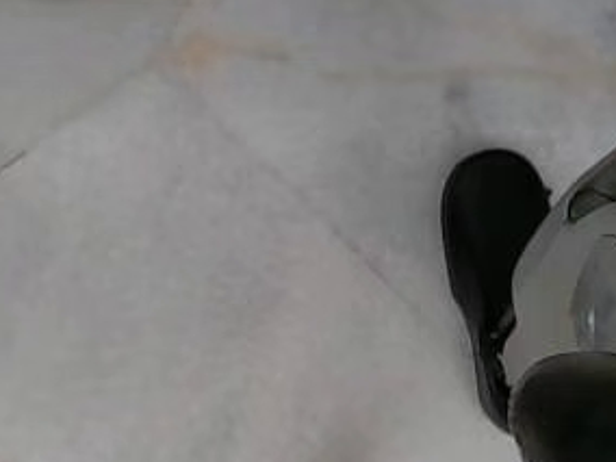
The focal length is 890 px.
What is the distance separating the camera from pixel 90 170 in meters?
0.616

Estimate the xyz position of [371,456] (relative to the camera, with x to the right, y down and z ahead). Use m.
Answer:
(0.045, 0.160, 0.627)

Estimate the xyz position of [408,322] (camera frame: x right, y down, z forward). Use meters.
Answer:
(0.068, 0.063, 0.620)

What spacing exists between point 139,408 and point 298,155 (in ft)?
0.702

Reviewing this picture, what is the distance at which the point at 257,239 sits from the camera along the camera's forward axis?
619mm

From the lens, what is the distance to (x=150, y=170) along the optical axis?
24.24 inches

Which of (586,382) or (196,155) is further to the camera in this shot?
(196,155)

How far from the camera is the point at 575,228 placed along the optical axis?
0.438m

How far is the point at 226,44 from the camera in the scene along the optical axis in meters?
0.609

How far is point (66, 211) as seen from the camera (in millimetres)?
619

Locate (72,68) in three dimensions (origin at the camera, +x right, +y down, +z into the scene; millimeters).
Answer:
(-163, -113, 611)

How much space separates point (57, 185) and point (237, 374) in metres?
0.186

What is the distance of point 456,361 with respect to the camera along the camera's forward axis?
62.1 centimetres

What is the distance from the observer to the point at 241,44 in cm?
60.9

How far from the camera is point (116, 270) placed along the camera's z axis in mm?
621

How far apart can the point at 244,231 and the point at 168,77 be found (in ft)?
0.384

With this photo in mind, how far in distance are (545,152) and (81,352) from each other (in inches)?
13.64

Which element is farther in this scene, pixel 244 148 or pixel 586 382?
pixel 244 148

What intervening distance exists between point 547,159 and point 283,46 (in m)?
0.189

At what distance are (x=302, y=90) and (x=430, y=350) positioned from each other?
0.648 ft

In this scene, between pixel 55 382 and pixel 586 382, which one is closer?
pixel 586 382
